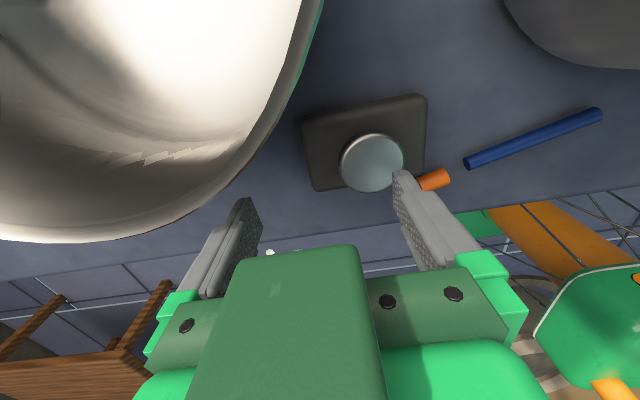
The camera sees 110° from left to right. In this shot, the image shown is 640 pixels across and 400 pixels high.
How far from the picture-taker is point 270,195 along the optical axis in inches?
11.09

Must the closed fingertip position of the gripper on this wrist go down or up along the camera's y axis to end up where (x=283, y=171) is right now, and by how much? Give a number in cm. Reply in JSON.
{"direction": "up", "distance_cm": 3.4}

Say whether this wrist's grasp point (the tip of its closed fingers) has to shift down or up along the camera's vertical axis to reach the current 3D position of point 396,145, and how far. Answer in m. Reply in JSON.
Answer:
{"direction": "up", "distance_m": 0.044}

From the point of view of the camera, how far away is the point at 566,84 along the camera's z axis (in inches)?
8.51

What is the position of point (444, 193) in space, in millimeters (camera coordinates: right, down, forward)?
(154, -8, 281)

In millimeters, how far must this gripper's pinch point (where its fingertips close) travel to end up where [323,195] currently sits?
124

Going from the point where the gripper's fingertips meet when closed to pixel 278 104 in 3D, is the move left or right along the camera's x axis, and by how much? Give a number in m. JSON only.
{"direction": "left", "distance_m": 0.017}

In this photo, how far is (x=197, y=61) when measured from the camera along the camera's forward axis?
0.200m

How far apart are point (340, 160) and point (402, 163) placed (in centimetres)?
5.2

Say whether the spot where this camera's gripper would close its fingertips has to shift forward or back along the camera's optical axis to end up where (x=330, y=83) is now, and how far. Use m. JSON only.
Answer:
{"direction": "forward", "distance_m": 0.056}

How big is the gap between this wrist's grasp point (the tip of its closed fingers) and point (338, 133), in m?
0.083

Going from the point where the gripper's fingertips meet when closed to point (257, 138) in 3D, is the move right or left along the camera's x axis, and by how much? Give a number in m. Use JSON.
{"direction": "left", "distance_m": 0.027}

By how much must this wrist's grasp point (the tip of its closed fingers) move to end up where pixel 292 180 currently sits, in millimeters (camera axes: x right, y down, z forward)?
(-35, -24, 112)

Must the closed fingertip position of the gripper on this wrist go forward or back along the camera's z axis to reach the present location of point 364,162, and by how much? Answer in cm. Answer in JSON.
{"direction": "forward", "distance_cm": 3.0}

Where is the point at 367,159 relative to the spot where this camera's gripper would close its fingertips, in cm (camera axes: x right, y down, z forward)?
(3.7, -3.4, 2.9)

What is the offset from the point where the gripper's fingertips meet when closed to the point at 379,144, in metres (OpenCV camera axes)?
(0.045, -0.045, 0.022)

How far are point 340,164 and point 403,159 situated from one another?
5.2cm

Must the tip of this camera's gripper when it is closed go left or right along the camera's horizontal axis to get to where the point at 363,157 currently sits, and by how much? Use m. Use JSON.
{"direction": "right", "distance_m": 0.034}

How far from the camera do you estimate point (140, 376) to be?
4.195 ft

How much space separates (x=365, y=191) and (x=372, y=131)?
2.06 inches
